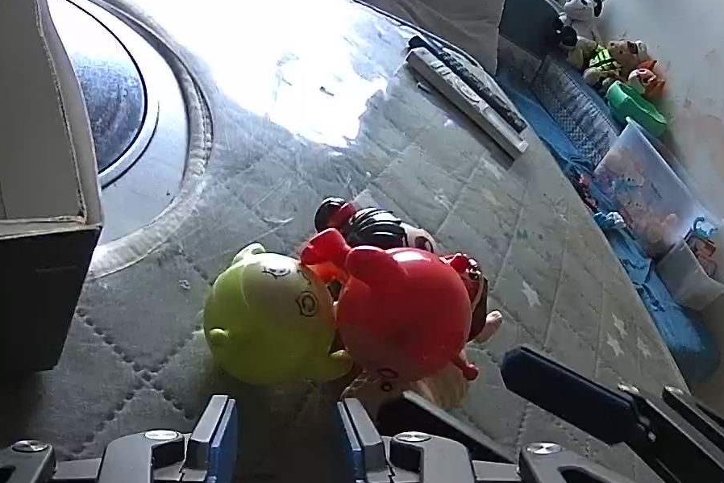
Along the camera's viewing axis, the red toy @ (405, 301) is 19.5cm out.
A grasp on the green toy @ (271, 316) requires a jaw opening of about 4.7cm.
